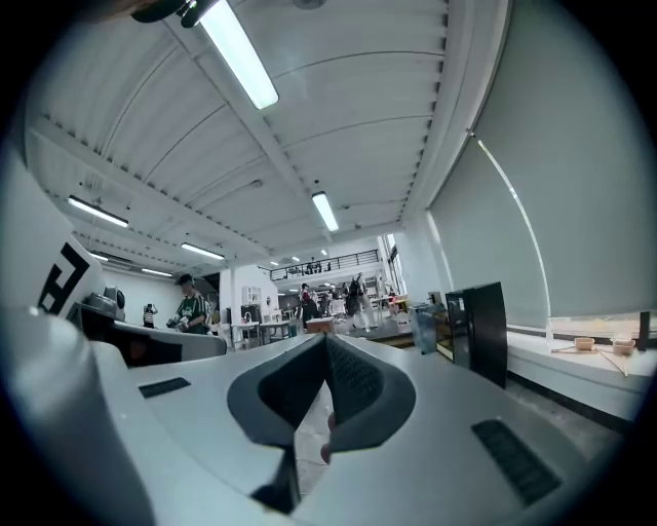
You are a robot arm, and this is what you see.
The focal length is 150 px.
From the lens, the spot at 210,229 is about 2.71 metres away.
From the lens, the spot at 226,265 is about 4.38 metres away.
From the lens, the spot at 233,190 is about 1.97 metres away.
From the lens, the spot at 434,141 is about 1.40 metres away.
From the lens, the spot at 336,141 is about 1.54 metres away.
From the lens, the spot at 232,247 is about 3.67 metres away.
